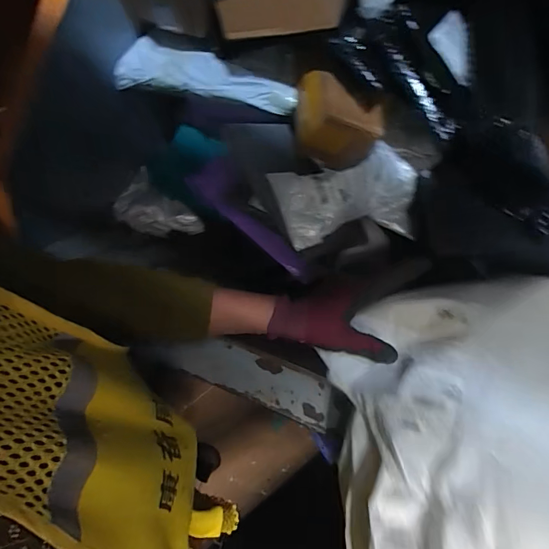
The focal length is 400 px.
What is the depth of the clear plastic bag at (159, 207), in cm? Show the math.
Opposite edges: (137, 172), (202, 233)
Actual size ≈ 16.7 cm
Apparent size = √((202 − 137)² + (233 − 172)²) = 89 px
Distance from the camera = focal length × actual size ÷ apparent size = 400 × 16.7 ÷ 89 = 75.1 cm
